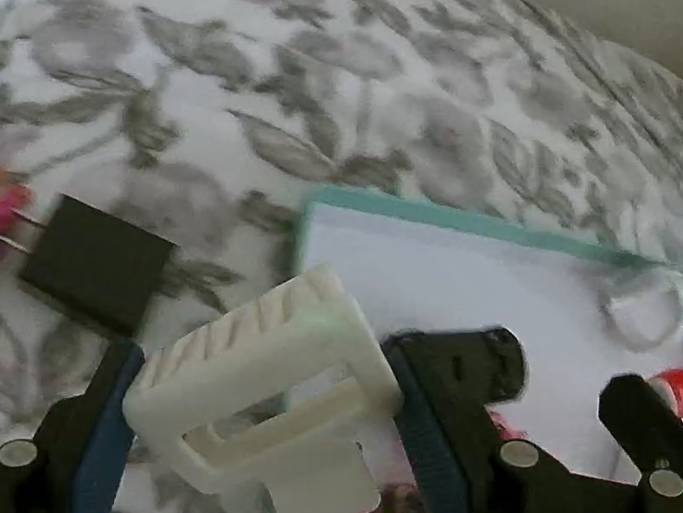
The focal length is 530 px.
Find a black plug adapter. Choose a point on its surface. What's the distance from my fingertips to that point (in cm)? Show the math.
Where the fingertips would meet: pixel (261, 355), depth ≈ 13.1 cm
Black plug adapter: pixel (97, 263), depth ≈ 18.4 cm
Forward = object depth − fingertip depth = 18.4 − 13.1 = 5.3 cm
Right of the fingertips ≈ -5.9 cm
Down from the fingertips ≈ -1.8 cm
Total distance = √(forward² + right² + down²) = √(5.3² + (-5.9)² + (-1.8)²) = 8.1 cm
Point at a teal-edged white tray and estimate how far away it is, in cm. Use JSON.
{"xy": [438, 217], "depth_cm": 23.5}
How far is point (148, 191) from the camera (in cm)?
23.6
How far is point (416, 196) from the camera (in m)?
0.268
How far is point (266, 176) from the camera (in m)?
0.253
